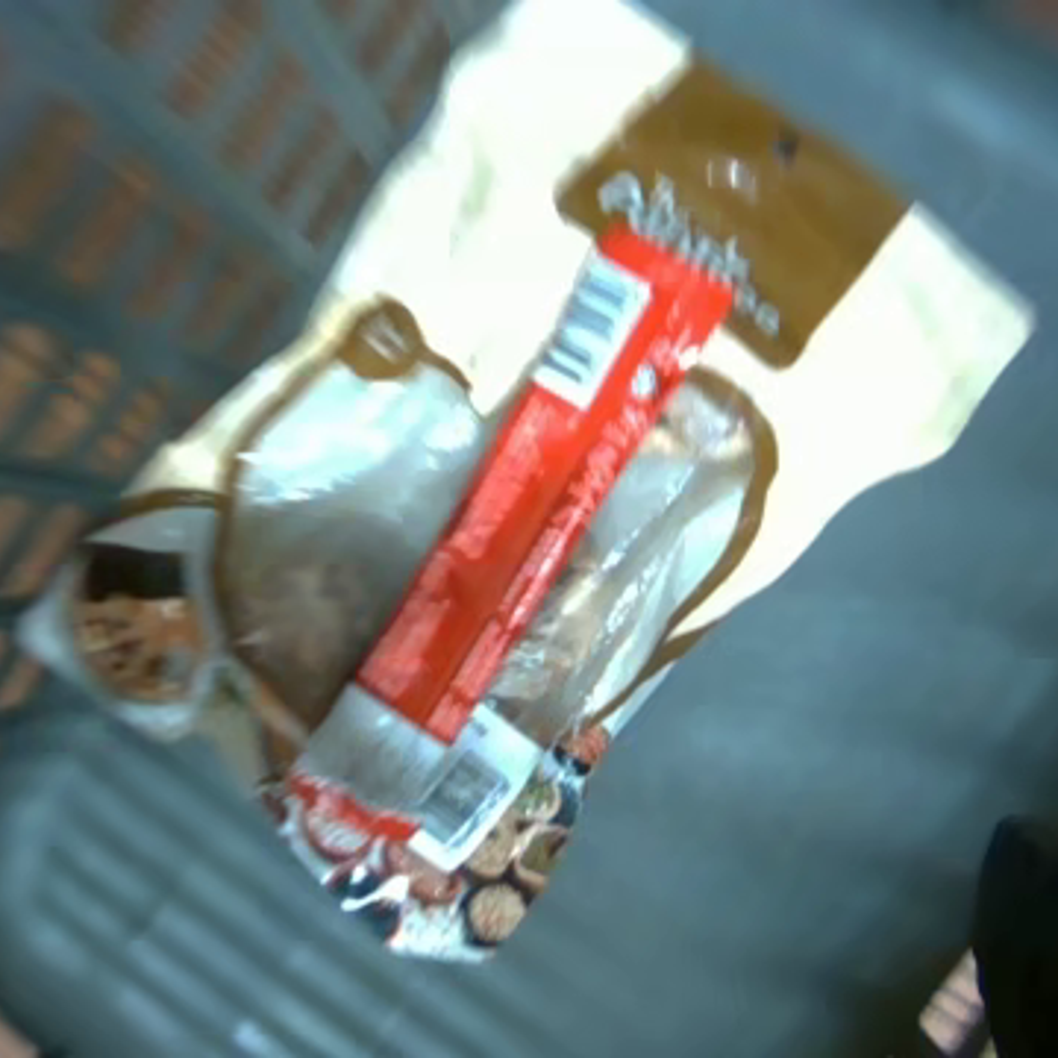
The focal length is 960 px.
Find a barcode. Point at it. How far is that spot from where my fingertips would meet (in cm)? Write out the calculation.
Where the fingertips would meet: at (443, 869), depth ≈ 9.5 cm
Barcode: at (609, 298), depth ≈ 22.7 cm
Ahead = object depth - fingertip depth = 22.7 - 9.5 = 13.2 cm
Right of the fingertips ≈ 3.8 cm
Down from the fingertips ≈ -8.9 cm
Total distance = sqrt(ahead^2 + right^2 + down^2) = sqrt(13.2^2 + 3.8^2 + (-8.9)^2) = 16.4 cm
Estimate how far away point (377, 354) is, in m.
0.247
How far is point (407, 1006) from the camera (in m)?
0.264
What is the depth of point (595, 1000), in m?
0.257
